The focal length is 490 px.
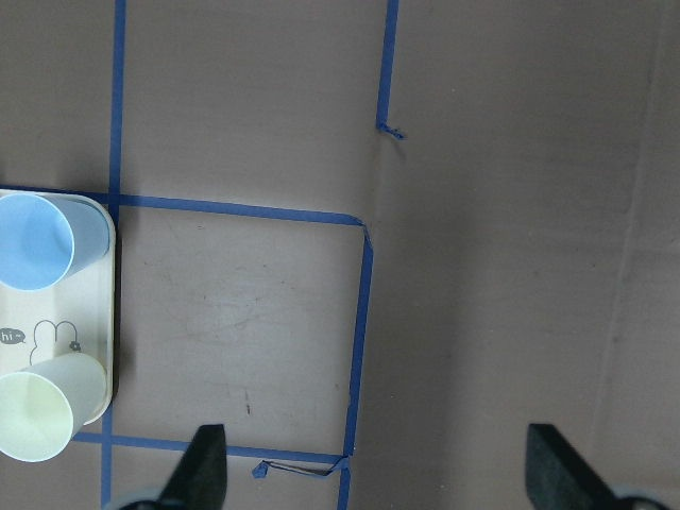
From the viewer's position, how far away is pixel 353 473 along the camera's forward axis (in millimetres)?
491

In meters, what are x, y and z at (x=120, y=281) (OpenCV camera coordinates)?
(-0.211, 0.023, 0.468)

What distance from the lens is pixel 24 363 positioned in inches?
18.92

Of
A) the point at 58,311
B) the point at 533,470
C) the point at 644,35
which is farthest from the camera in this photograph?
the point at 58,311

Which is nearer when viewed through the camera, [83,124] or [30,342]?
[83,124]

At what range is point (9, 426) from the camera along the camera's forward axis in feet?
1.376

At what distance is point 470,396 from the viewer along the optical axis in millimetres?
479

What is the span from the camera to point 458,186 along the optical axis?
0.452 m

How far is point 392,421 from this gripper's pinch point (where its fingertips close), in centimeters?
34.1

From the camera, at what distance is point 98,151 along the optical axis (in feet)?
1.481

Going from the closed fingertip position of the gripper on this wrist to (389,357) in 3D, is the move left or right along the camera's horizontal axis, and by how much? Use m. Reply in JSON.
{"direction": "right", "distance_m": 0.032}

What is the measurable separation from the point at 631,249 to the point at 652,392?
0.144 metres

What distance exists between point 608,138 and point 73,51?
48.7cm

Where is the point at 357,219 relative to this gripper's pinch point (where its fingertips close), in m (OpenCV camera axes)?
(0.001, -0.092, 0.297)

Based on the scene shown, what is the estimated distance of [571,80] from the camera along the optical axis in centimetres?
43.9

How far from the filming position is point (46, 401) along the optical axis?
468mm

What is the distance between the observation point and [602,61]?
1.431ft

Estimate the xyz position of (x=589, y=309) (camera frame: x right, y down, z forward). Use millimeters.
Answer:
(233, 50, 467)

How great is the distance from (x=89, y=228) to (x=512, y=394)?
41.4 centimetres

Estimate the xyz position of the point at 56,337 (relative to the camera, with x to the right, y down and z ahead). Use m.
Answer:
(-0.277, 0.078, 0.476)

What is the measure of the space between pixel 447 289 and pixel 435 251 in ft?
0.127

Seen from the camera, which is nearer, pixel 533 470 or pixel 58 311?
pixel 533 470

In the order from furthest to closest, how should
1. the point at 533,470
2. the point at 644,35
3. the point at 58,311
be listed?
the point at 58,311, the point at 644,35, the point at 533,470

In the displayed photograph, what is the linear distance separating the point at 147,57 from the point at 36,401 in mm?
333

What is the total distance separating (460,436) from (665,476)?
0.693 ft

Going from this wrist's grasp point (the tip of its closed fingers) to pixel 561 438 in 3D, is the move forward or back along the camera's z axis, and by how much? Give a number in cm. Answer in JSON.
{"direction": "back", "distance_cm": 2.6}

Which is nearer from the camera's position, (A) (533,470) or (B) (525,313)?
(A) (533,470)
